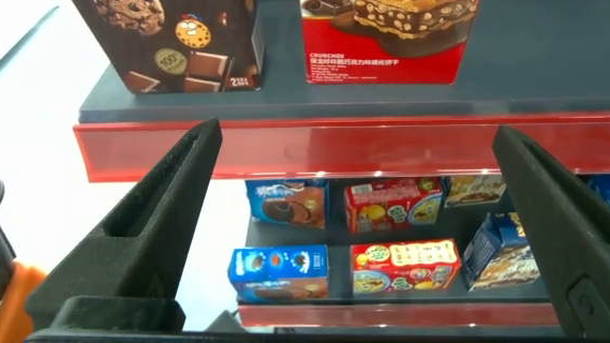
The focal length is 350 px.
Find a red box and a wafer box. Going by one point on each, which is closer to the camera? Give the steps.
Red box: pixel (389, 204), depth ≈ 52.1 cm
Wafer box: pixel (389, 6), depth ≈ 17.8 cm
Compare the depths: 17.8 < 52.1
Closer to the camera: wafer box
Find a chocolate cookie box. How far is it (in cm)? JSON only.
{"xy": [168, 6], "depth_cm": 17.4}
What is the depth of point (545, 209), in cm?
9.6
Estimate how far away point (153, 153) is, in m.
0.214
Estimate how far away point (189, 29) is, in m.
0.185
